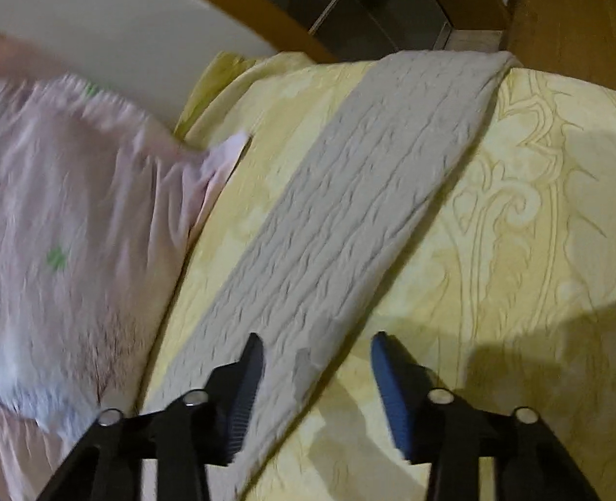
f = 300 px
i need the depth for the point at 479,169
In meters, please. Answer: 0.107
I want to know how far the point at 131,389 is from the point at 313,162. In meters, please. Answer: 0.256
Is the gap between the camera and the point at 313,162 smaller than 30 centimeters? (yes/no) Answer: yes
